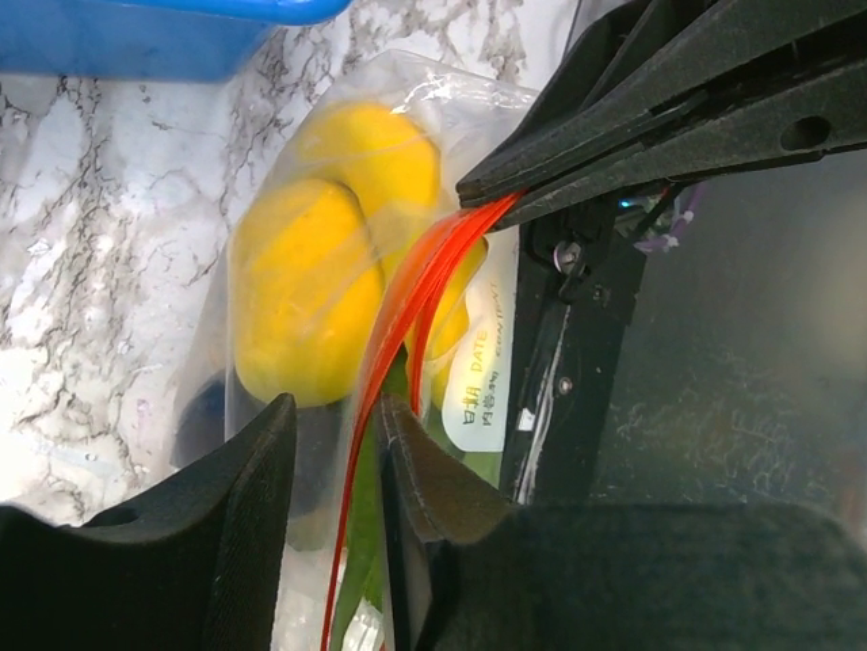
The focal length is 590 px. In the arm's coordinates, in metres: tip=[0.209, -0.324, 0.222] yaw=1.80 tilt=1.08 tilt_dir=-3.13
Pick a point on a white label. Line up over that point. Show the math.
White label: pixel (474, 403)
Going straight down, the gripper lands at: (208, 419)
Error right in the image ≈ 0.057 m
Error up in the image ≈ 0.002 m
Image right, in the arm's axes = (cos(yaw), sin(yaw)) = (cos(1.80), sin(1.80)) = (-0.227, 0.974)
Image up, in the arm's axes = (-sin(yaw), cos(yaw)) = (-0.974, -0.227)
Move = error right × image right + error up × image up = 0.057 × (-0.227, 0.974) + 0.002 × (-0.974, -0.227) = (-0.015, 0.055) m
New position = tip + move = (0.209, -0.324) + (-0.015, 0.055) = (0.194, -0.269) m
Distance to move = √((-0.015)² + 0.055²) = 0.057 m
Already lined up (within 0.02 m)? 0.057 ≥ 0.02, so no
